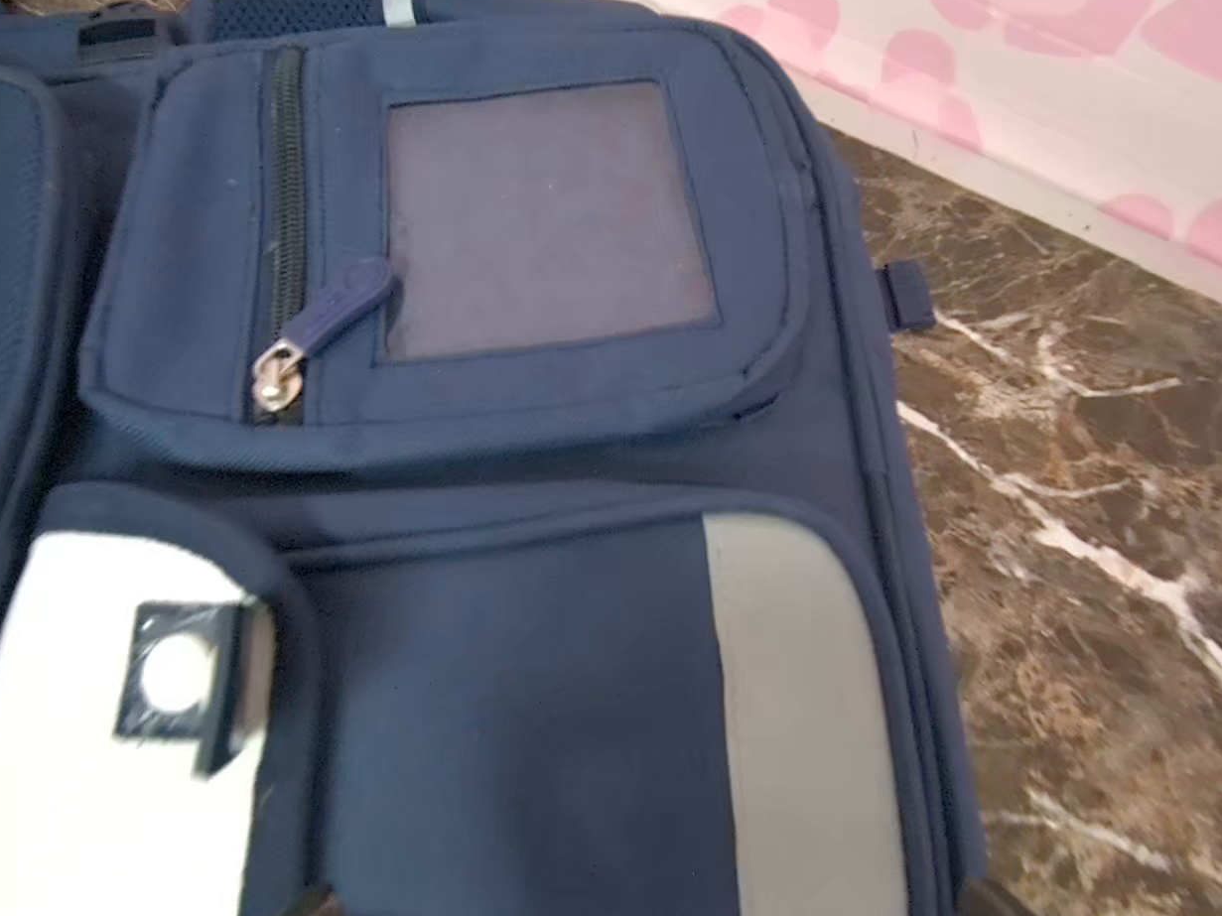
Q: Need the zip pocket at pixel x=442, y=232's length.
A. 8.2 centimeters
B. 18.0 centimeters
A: B.
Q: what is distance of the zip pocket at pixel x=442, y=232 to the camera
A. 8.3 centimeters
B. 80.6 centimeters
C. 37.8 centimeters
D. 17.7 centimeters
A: D.
